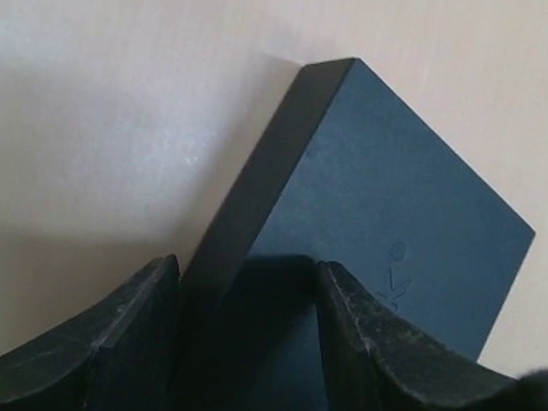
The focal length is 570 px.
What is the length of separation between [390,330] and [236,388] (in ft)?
0.188

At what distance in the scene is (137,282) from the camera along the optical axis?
0.125 m

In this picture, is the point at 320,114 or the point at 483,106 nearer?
the point at 320,114

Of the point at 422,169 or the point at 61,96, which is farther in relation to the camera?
the point at 422,169

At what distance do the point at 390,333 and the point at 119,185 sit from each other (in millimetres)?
81

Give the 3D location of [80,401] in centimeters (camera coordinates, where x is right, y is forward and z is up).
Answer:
(-2.7, 7.8, -2.7)

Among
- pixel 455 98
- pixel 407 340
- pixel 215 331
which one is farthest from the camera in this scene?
pixel 455 98

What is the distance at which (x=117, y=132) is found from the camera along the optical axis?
0.142 m

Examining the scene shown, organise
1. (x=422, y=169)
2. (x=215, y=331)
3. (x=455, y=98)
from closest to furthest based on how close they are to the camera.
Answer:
(x=215, y=331)
(x=422, y=169)
(x=455, y=98)

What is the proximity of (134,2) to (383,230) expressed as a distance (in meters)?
0.087

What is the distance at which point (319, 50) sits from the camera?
169 millimetres

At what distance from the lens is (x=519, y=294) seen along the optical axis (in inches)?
9.23

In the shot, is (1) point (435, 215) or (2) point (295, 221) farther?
(1) point (435, 215)

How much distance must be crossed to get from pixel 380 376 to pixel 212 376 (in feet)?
0.224

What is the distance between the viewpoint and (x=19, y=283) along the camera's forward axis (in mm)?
134

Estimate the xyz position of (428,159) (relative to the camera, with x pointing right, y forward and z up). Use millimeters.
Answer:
(44, 161, 13)

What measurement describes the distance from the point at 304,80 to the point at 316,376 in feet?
0.265

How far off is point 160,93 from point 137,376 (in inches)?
2.83

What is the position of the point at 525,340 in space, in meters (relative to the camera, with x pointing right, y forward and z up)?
(0.107, 0.241, -0.057)

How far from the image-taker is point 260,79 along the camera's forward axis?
0.525ft

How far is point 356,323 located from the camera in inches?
3.89

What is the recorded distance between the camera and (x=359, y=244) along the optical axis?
15.1 centimetres

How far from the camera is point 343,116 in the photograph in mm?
145
